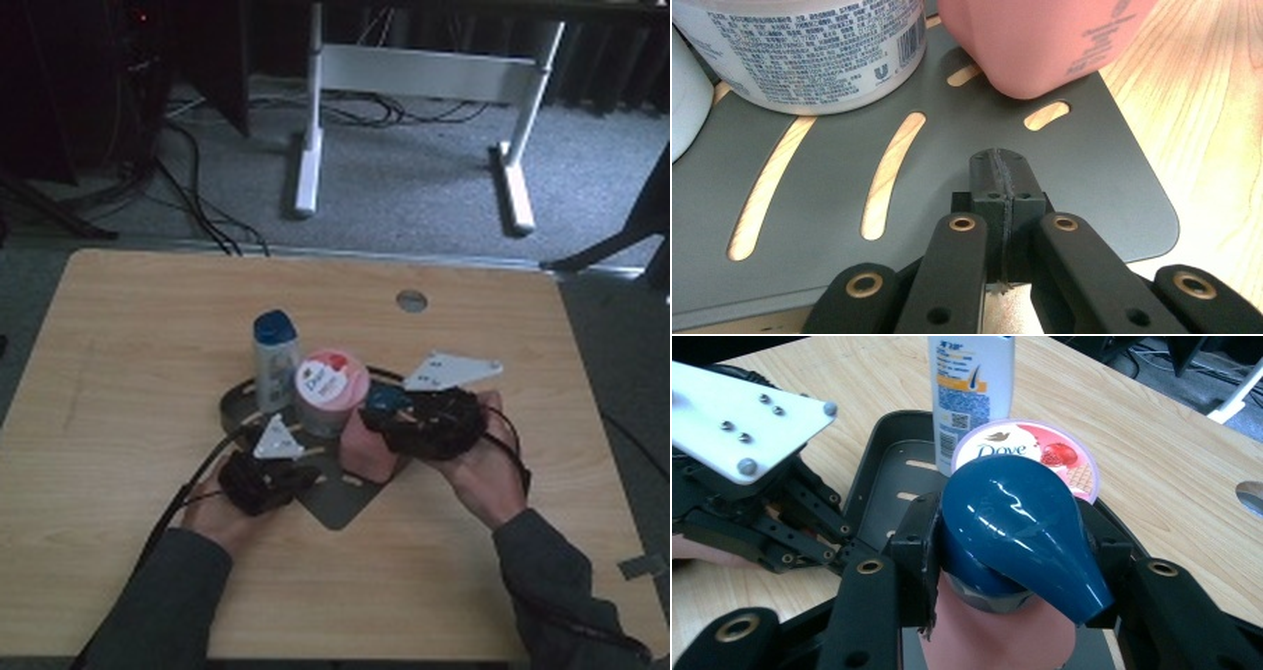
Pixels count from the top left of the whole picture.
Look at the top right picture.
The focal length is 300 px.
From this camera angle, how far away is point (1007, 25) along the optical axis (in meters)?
0.099

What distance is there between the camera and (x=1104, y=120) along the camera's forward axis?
13.5 cm

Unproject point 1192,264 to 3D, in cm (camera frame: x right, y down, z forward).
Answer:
(8.0, 3.4, 10.7)

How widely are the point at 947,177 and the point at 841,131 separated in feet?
0.154

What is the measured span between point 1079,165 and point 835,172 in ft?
0.310

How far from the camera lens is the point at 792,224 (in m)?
0.100

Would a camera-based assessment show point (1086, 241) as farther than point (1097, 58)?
No

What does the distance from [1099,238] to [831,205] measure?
86mm

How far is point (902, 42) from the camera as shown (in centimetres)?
11.5

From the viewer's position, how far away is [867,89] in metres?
0.118

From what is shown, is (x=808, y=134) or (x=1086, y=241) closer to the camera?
(x=1086, y=241)

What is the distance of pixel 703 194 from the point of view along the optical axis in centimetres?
10.3

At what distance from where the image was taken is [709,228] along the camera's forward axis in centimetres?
9.7

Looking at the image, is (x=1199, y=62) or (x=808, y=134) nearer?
(x=808, y=134)

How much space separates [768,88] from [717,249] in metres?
0.056

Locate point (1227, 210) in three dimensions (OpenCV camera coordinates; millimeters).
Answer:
(103, 17, 119)

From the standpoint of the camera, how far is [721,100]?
4.82 inches
